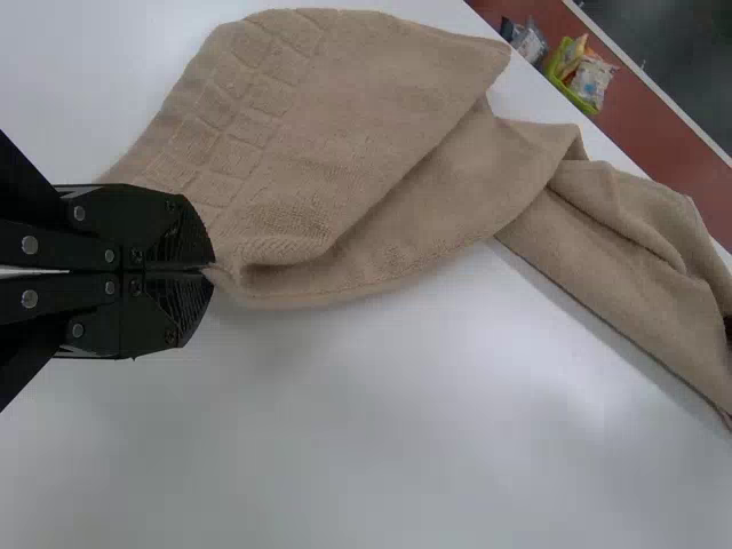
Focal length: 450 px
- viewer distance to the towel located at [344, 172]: 12 inches
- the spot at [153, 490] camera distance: 8 inches
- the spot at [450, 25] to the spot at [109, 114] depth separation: 7 inches
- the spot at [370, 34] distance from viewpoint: 14 inches
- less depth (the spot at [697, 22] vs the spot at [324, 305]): The spot at [324, 305]
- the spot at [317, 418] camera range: 10 inches
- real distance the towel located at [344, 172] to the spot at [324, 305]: 3 inches
